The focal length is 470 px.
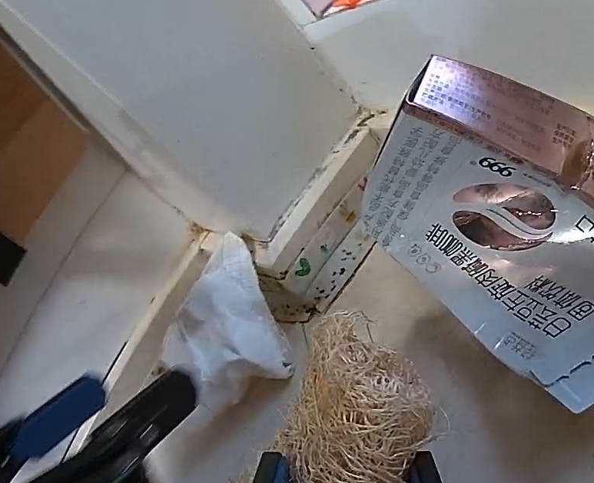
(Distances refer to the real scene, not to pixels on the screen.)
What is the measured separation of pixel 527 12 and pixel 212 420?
25.8cm

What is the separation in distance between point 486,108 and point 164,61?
0.147m

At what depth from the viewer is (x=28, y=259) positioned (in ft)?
0.863

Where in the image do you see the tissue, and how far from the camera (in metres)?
(224,318), 0.229 metres

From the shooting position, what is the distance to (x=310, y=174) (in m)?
0.266

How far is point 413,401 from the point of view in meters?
0.105

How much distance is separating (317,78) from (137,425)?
0.209 metres

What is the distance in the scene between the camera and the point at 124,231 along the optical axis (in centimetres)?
30.1

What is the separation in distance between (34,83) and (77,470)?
206 mm

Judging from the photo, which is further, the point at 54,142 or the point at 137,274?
the point at 137,274

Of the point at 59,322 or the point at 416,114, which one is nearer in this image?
the point at 416,114

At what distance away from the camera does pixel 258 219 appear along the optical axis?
253 millimetres

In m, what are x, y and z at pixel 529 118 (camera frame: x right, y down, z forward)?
(0.084, -0.050, 0.157)

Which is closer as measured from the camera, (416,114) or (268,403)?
(416,114)

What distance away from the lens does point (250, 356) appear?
223mm

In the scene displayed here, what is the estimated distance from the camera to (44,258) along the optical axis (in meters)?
0.270

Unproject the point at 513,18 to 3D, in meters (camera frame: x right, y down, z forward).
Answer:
(0.095, -0.110, 0.187)

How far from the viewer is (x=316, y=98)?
0.265m
